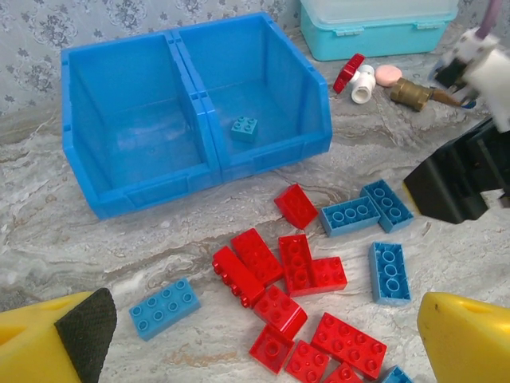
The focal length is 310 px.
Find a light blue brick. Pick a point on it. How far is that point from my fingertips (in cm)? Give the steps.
Where the fingertips would meet: pixel (263, 309), depth ≈ 9.3 cm
Light blue brick: pixel (388, 274), depth ≈ 32.8 cm
Forward = object depth - fingertip depth = 32.8 - 9.3 = 23.5 cm
Right of the fingertips ≈ 13.5 cm
Down from the fingertips ≈ 5.2 cm
Straight-line distance = √(forward² + right² + down²) = √(23.5² + 13.5² + 5.2²) = 27.6 cm
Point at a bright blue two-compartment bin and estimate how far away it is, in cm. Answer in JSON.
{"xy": [153, 103], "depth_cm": 51.8}
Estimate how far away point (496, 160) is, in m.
0.215
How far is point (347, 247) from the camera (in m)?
0.371
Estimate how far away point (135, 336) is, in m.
0.314
